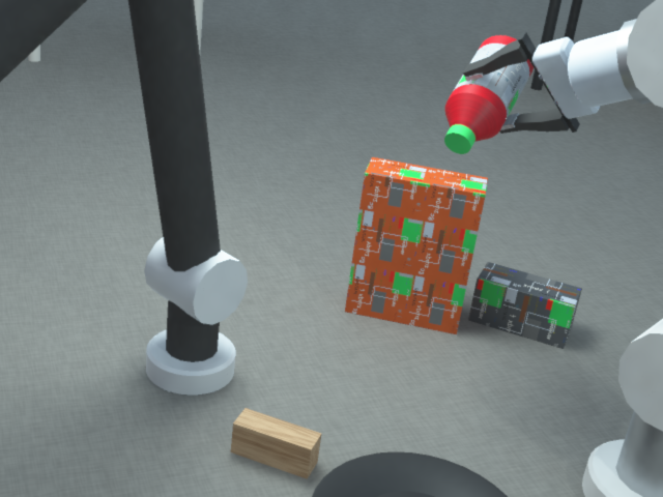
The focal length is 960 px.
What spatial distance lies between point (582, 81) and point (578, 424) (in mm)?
448

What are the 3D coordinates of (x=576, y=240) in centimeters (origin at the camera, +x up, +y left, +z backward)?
(1.3, -41.8, -166.1)

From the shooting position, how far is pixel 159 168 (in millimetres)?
1008

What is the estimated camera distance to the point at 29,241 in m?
1.426

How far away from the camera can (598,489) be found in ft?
3.371

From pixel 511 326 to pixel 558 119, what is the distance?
411 mm

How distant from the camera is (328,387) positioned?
1185 millimetres

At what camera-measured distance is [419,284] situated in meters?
1.311

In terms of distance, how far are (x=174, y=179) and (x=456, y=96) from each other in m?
0.312

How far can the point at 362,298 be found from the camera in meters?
1.338

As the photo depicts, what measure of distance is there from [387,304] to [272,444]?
362mm

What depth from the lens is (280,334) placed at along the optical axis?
1279 millimetres

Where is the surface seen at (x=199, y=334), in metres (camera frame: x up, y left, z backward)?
(-0.101, 0.154, -1.122)

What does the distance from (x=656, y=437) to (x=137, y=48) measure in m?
0.650

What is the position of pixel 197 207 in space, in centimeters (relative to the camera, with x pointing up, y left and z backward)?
(4.4, 14.4, -103.3)

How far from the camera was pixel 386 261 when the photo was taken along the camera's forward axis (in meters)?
1.306

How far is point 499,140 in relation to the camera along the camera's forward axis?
207.9 cm
